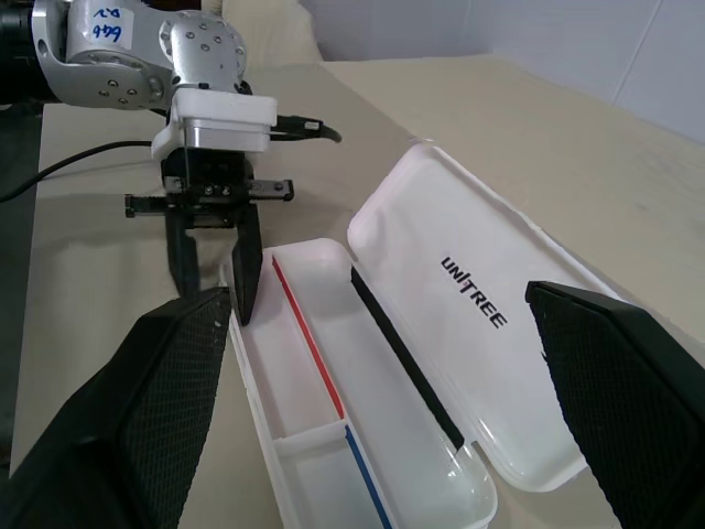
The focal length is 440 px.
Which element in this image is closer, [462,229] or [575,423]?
[575,423]

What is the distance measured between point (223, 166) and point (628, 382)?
23.2 centimetres

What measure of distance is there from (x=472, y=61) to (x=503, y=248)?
26.04 inches

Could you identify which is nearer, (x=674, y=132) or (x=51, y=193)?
(x=51, y=193)

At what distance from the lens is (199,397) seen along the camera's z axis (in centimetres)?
8.0

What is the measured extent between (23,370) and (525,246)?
0.891ft

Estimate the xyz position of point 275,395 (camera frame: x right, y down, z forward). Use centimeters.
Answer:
(-3.8, 7.1, 23.5)

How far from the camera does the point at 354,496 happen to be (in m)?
0.199

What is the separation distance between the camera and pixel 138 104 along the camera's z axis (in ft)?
0.926

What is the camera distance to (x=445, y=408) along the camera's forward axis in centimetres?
22.1

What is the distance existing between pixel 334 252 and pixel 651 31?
557mm

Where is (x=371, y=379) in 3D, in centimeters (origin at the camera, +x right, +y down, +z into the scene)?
(1.4, 6.5, 24.6)

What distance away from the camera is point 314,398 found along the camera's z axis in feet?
0.775

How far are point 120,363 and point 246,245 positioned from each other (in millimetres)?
209

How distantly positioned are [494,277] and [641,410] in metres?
0.161

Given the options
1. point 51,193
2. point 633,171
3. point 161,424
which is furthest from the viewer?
point 633,171

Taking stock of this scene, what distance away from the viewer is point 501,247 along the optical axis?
0.223m

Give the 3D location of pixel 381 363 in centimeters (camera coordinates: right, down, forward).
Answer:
(2.0, 5.8, 25.4)

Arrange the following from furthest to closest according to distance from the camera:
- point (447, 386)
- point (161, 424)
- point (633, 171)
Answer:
point (633, 171) > point (447, 386) > point (161, 424)

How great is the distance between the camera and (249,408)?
0.753ft

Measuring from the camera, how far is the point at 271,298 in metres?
0.284

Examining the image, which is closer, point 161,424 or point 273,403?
point 161,424

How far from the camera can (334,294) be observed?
29.2 centimetres
